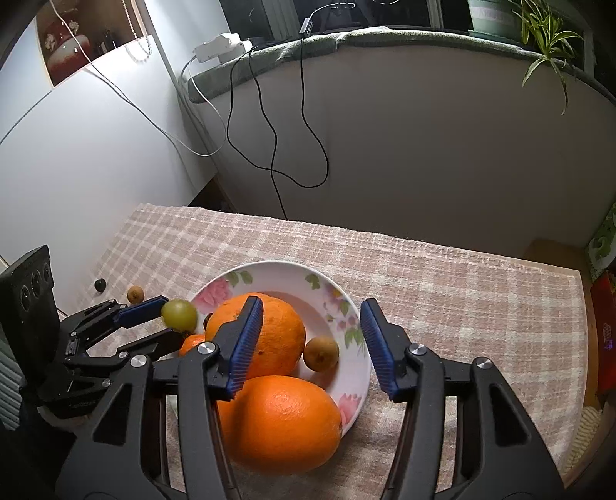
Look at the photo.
Q: Give the depth of the spot at pixel <326, 202> relative to the camera. Roughly is fine.
A: 64 cm
Q: Compared with the spot at pixel <283, 362>, is the spot at pixel <200, 52> farther from the camera? Reply YES or NO.
A: YES
Q: closest to cam between the spot at pixel <245, 121> and the spot at pixel <260, 75>?
A: The spot at pixel <260, 75>
Q: Quick one: depth of the spot at pixel <388, 162>? Roughly is fine.
A: 47 cm
